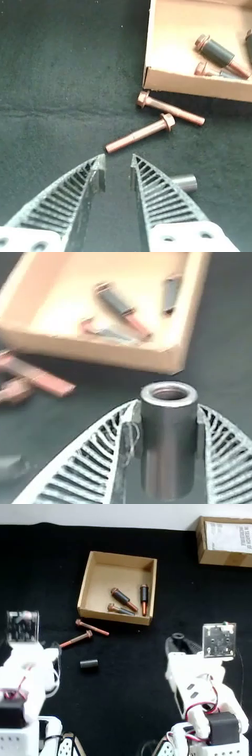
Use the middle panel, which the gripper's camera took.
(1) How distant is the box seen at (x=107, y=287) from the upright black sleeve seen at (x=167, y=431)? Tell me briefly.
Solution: Best guess: 25.0 cm.
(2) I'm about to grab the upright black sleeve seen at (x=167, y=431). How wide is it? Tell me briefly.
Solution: That'd be about 1.9 cm.
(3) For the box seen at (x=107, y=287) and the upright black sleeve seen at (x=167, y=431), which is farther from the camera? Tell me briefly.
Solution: My answer is the box.
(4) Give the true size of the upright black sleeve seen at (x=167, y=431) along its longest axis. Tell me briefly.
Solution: Estimated 4.1 cm.
